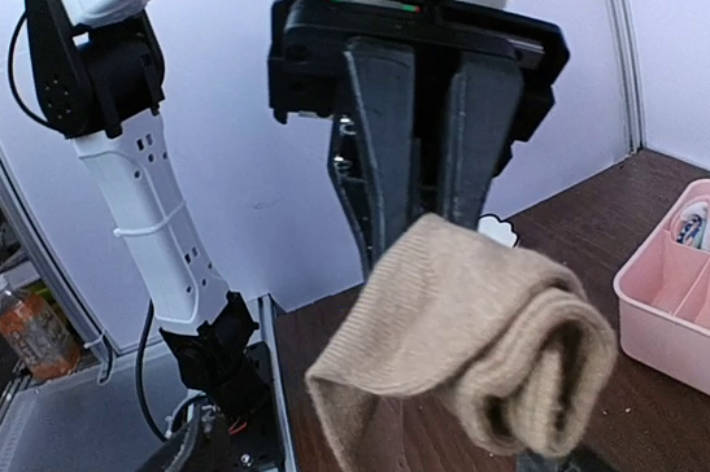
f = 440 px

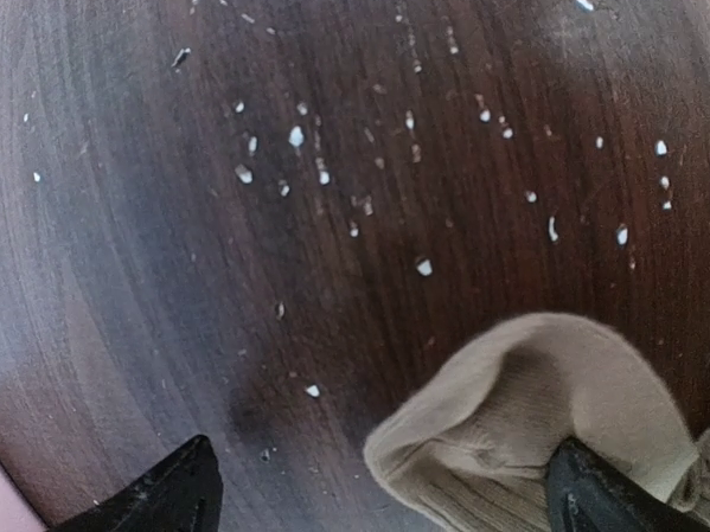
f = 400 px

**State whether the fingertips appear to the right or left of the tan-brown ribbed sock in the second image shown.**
left

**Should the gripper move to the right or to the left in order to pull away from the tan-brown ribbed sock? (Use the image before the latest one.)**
left

